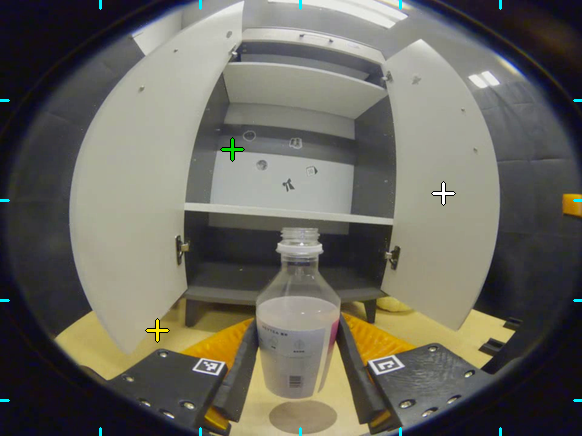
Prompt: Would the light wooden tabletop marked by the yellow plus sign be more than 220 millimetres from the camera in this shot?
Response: yes

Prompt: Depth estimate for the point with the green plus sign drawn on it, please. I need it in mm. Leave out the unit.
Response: 611

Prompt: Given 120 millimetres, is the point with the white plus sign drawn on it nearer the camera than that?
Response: no

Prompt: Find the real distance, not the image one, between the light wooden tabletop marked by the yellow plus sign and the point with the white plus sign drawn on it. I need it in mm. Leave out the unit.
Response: 704

